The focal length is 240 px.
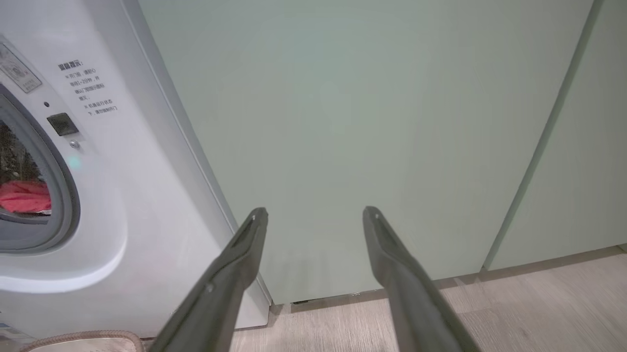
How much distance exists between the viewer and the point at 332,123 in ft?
0.893

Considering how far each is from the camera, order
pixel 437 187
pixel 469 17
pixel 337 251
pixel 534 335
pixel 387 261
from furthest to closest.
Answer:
pixel 534 335
pixel 337 251
pixel 437 187
pixel 469 17
pixel 387 261

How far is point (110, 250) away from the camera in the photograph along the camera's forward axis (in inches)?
14.33

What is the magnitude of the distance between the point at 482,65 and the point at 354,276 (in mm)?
375

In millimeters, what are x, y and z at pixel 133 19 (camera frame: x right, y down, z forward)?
(-158, -156, 200)

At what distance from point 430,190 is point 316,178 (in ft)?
0.555

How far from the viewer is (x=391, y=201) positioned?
35.1 cm

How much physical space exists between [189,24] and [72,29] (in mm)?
95

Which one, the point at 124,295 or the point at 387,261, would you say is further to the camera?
the point at 124,295

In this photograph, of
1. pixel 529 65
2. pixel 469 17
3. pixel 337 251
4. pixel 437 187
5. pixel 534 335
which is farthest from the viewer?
pixel 534 335

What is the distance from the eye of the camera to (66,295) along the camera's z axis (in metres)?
0.409

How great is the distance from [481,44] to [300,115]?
0.649 feet

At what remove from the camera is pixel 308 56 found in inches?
9.03

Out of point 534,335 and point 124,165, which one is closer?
point 124,165

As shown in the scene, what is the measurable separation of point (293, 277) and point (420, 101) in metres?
0.348

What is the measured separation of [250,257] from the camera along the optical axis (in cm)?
8.5

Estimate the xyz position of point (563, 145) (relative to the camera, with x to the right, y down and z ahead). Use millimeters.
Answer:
(346, -71, 319)

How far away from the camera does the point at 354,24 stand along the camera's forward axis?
217 mm

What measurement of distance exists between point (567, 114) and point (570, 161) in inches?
3.37

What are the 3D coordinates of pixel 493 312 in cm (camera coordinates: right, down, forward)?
(38.9, 25.1, 51.0)

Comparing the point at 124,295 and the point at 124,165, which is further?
the point at 124,295

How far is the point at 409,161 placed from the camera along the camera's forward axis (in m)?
0.313

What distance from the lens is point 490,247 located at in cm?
44.4
